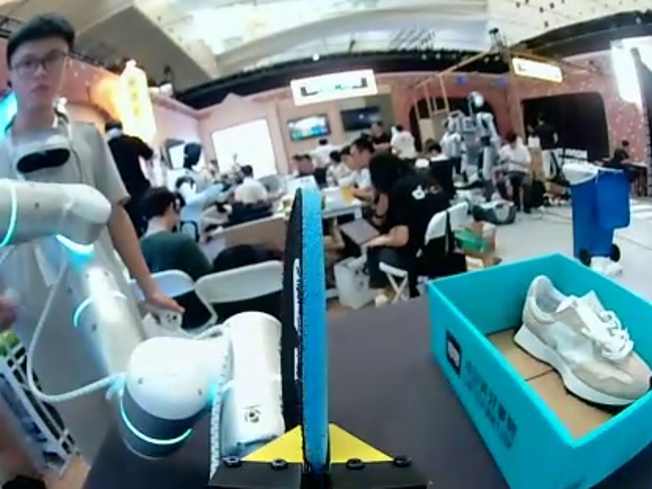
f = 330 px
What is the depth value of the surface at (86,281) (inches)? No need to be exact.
approx. 17 inches
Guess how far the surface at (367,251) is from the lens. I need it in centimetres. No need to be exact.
approx. 213 centimetres
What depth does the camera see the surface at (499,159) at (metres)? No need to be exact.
approx. 3.81 metres
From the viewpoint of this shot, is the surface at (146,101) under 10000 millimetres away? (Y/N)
Y
